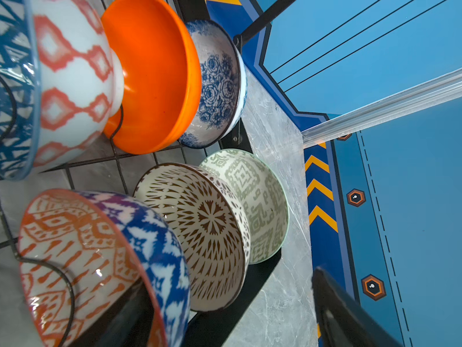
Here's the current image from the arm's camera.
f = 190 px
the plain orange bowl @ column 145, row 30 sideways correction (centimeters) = left: 6.9
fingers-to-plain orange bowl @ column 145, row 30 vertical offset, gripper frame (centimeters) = up: 10.9
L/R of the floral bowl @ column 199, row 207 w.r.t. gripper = left
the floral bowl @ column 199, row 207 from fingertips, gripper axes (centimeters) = left: 3.3, down: 3.5, forward: 9.8
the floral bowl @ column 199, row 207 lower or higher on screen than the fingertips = higher
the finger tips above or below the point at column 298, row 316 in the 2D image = above
